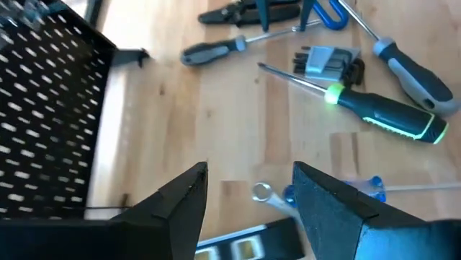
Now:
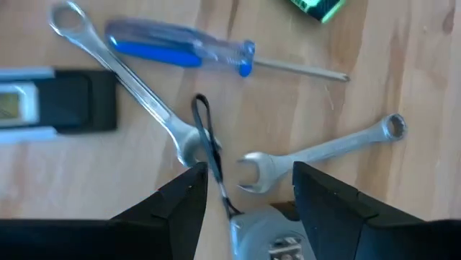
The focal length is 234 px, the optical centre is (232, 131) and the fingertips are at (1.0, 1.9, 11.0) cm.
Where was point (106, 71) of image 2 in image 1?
[289, 218]
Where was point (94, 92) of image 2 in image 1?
[288, 234]
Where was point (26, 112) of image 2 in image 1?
[258, 252]
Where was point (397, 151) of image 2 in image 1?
out of view
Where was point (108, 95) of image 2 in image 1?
[295, 235]
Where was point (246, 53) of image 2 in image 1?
[377, 187]
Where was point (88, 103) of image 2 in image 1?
[287, 242]
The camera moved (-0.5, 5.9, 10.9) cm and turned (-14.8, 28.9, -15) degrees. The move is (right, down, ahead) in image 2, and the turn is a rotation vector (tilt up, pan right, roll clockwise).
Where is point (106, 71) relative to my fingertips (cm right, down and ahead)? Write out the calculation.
In image 1: (289, 218)
Lens distortion: small
With the camera's turn undone = (289, 218) rotated by (14.8, -28.9, 15) degrees = (153, 150)
Shift in y = 150 - 71 = 79 px
Pixels from centre = 150 - 131 = 19 px
Depth = (focal length · move down - pixels from centre · move ahead) / shift = (234 · 5.9 - 19 · 10.9) / 79 = (1380.6 - 207.1) / 79 = 1173.5 / 79 = 14.9 cm
Right of the camera = (x - centre x) · depth / focal length = (106 - 232) · 14.9 / 234 = -8.0 cm
Down from the camera = (y - centre y) · depth / focal length = (71 - 131) · 14.9 / 234 = -3.8 cm
Offset = (right, down, depth) - fingertips = (-8.0, -3.8, 14.9) - (1.0, 1.9, 11.0) = (-9.0, -5.7, 3.9) cm
Between the fingers? no
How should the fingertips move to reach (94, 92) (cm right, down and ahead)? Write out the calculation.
In image 1: (288, 234)
Lens distortion: small
With the camera's turn undone = (288, 234) rotated by (14.8, -28.9, 15) degrees = (148, 164)
Shift in y = 164 - 92 = 72 px
Pixels from centre = 164 - 131 = 33 px
Depth = (focal length · move down - pixels from centre · move ahead) / shift = (234 · 5.9 - 33 · 10.9) / 72 = (1380.6 - 359.7) / 72 = 1020.9 / 72 = 14.2 cm
Right of the camera = (x - centre x) · depth / focal length = (94 - 232) · 14.2 / 234 = -8.4 cm
Down from the camera = (y - centre y) · depth / focal length = (92 - 131) · 14.2 / 234 = -2.4 cm
Offset = (right, down, depth) - fingertips = (-8.4, -2.4, 14.2) - (1.0, 1.9, 11.0) = (-9.4, -4.3, 3.2) cm
Between the fingers? no
